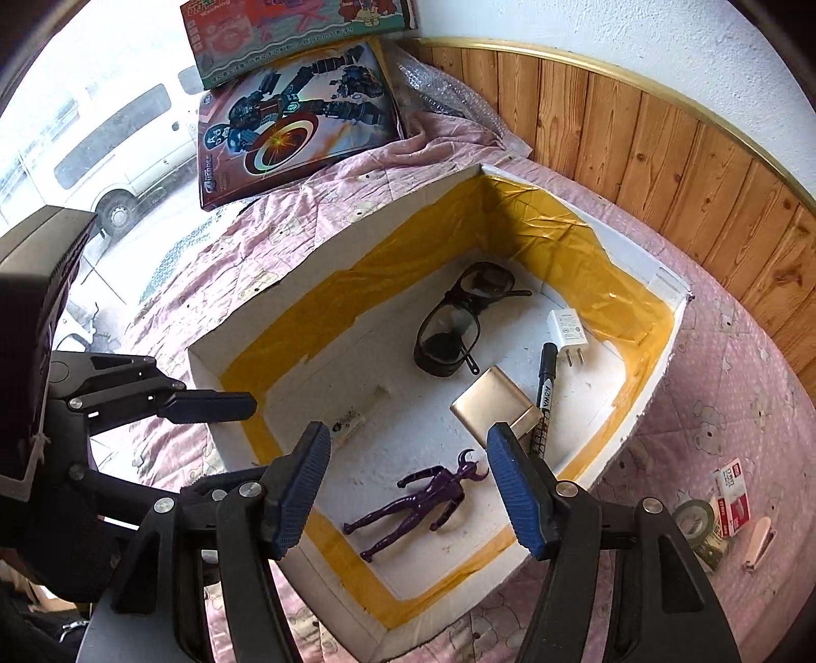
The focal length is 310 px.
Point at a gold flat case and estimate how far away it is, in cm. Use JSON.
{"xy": [491, 405], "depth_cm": 21.0}
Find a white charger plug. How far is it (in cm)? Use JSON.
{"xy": [566, 329], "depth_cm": 26.7}
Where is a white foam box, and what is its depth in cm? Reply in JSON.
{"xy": [313, 274], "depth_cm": 22.7}
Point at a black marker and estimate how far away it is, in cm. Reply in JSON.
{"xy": [544, 392], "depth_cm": 24.7}
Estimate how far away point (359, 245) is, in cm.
24.1
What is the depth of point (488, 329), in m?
0.300
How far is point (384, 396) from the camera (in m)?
0.277
